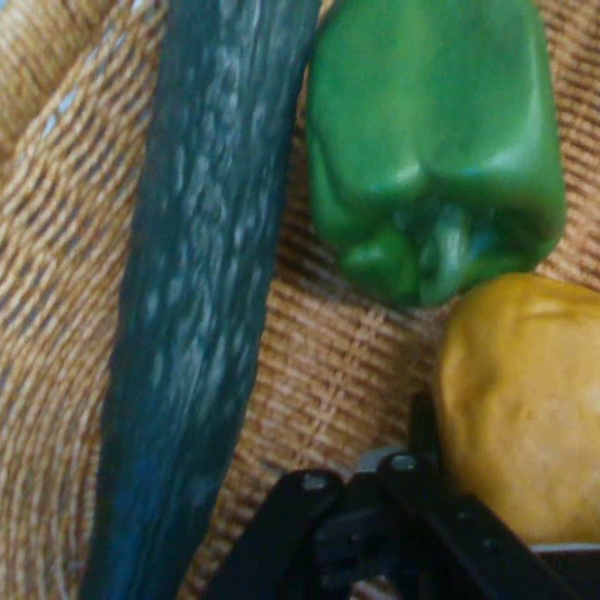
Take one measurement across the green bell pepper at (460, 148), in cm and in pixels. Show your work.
Actual span ≈ 6.0 cm
Edge pixels: (309, 158), (558, 142)
Span in pixels = √((558 − 309)² + (158 − 142)²) = 250 px
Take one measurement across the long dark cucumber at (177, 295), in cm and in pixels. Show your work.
Actual span ≈ 3.5 cm
Edge pixels: (122, 286), (266, 311)
Span in pixels = √((266 − 122)² + (311 − 286)²) = 146 px
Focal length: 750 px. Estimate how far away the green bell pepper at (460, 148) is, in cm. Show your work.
Distance = focal length × actual span / span in pixels = 750 × 6.0 / 250 = 18.0 cm
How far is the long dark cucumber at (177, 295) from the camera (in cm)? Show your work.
Distance = focal length × actual span / span in pixels = 750 × 3.5 / 146 = 18.0 cm
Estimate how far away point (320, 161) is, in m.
0.18
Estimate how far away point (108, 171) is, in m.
0.23
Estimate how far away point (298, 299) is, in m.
0.23
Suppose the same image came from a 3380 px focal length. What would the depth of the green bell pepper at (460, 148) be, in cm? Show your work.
Distance = focal length × actual span / span in pixels = 3380 × 6.0 / 250 = 81.1 cm
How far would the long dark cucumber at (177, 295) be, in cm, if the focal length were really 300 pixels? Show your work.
Distance = focal length × actual span / span in pixels = 300 × 3.5 / 146 = 7.2 cm
